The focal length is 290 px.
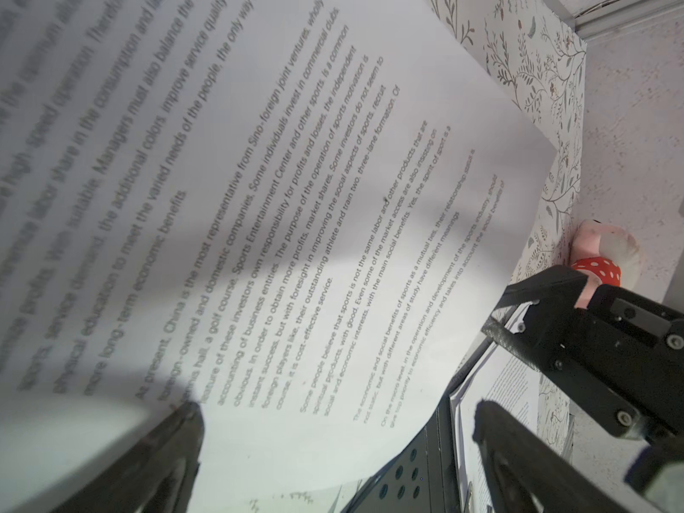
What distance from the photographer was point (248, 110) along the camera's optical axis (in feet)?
0.325

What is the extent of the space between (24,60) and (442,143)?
0.520 feet

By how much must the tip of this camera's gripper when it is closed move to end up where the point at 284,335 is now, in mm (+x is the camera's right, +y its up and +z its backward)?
(-23, 20, -22)

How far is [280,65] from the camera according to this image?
0.344 feet

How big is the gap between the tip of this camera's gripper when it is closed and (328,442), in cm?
5.4

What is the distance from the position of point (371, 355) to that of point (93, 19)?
0.491 feet

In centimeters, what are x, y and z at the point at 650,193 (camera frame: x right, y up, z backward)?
(52.4, 10.0, -48.0)

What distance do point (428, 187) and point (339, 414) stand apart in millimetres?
118

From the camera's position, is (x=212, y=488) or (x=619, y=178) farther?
(x=619, y=178)

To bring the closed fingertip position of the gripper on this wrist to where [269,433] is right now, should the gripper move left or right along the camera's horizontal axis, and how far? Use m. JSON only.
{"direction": "left", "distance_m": 0.029}

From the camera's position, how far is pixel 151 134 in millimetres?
83

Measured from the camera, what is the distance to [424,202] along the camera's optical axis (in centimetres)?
15.5

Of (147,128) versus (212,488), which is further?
(212,488)

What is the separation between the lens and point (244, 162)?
0.100 m

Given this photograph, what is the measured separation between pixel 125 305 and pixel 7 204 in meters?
0.033

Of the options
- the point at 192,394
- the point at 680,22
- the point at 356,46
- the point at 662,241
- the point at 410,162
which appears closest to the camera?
the point at 192,394

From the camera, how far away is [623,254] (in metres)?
0.416

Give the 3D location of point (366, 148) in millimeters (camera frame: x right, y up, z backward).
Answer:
(11, 47, -131)

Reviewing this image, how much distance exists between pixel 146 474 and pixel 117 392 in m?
0.029

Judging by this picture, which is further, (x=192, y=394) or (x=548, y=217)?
(x=548, y=217)

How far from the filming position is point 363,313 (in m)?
0.140

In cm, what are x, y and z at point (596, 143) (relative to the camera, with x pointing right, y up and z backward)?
(46.2, 19.2, -51.4)

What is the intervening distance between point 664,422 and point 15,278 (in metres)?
0.248

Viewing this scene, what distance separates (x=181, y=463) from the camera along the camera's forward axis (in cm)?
7.9

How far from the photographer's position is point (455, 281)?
0.555ft

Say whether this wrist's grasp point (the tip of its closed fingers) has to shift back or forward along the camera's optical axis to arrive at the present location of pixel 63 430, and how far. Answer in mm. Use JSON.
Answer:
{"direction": "back", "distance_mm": 19}

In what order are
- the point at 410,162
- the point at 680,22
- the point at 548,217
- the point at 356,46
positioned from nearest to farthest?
1. the point at 356,46
2. the point at 410,162
3. the point at 548,217
4. the point at 680,22
